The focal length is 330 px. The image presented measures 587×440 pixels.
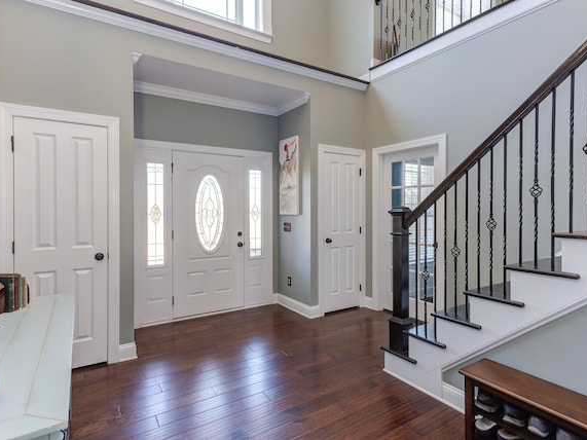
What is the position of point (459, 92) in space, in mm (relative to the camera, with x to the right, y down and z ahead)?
(1652, -1280, 3311)

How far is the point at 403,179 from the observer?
13.1 ft

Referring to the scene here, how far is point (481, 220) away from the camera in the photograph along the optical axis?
3170mm

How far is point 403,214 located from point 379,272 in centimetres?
182

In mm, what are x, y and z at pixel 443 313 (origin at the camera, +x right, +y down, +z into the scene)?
(1059, 658, 2339)

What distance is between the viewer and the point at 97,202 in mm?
2730

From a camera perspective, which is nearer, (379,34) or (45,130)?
(45,130)

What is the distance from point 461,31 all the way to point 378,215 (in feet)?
6.99

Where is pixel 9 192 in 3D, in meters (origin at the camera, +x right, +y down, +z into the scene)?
(-2.15, -0.21, 2.43)

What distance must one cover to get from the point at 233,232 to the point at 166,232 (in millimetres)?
845

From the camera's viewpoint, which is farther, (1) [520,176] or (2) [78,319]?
(2) [78,319]

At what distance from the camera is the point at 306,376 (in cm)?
261

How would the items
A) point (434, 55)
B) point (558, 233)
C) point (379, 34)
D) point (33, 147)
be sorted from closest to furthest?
point (558, 233), point (33, 147), point (434, 55), point (379, 34)

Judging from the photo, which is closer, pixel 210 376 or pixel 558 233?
pixel 558 233

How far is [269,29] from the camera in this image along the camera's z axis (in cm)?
455

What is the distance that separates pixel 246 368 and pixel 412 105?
3.24m

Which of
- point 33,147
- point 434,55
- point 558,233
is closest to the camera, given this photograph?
point 558,233

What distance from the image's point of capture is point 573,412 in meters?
1.57

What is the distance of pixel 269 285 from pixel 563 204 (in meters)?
3.29

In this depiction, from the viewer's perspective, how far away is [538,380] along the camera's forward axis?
1.84m

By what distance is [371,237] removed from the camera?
4323 mm

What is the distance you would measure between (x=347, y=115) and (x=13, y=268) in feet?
12.3

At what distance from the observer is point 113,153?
278cm
